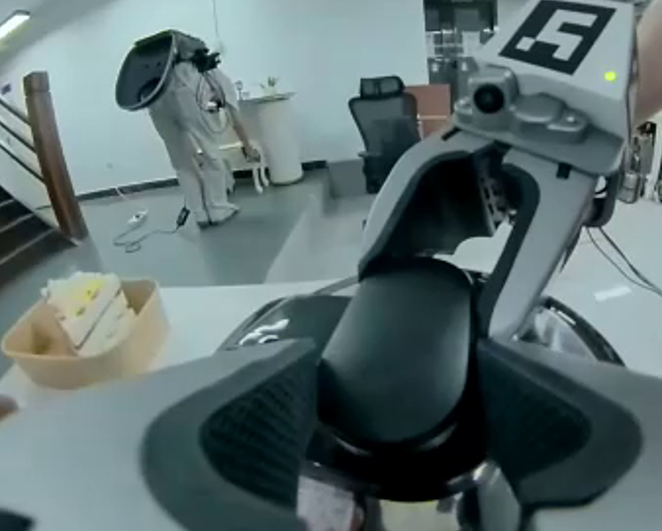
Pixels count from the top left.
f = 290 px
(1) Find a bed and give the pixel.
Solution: can't see any bed
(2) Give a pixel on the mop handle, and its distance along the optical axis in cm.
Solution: mop handle not found
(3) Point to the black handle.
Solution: (x=394, y=377)
